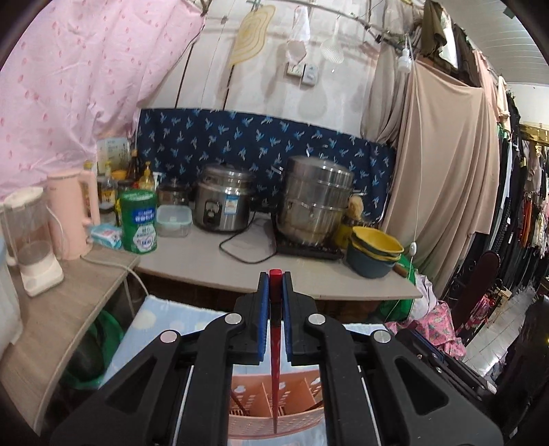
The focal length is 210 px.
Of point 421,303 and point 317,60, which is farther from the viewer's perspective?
point 317,60

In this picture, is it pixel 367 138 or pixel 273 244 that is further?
pixel 367 138

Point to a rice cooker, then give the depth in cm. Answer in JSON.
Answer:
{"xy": [223, 202], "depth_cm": 78.6}

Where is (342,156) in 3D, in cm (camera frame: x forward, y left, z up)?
(104.9, -35.8, 35.2)

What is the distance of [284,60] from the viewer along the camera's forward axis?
0.931 metres

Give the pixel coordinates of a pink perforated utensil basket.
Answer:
[299,422]

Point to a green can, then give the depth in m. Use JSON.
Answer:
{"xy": [139, 221], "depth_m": 0.530}

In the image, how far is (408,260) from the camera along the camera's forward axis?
1157mm

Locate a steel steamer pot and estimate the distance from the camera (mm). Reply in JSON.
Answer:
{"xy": [316, 199], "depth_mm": 731}

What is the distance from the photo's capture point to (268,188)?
1.099m

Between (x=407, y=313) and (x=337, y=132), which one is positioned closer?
(x=407, y=313)

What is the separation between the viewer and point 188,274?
0.558 metres

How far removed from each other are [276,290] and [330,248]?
76.1 centimetres

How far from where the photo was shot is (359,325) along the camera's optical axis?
523mm

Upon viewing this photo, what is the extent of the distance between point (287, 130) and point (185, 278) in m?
0.813

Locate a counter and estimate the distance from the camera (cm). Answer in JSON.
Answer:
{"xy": [309, 278], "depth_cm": 68.4}

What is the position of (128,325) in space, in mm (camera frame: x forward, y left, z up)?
(557, 526, -369)

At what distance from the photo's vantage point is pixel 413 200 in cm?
97.4

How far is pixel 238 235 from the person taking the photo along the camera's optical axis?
869 millimetres

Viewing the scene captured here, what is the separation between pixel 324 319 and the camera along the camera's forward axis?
0.075 metres

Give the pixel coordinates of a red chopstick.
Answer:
(275,343)

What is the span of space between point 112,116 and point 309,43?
112.6 cm

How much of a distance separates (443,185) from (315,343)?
4.345 ft
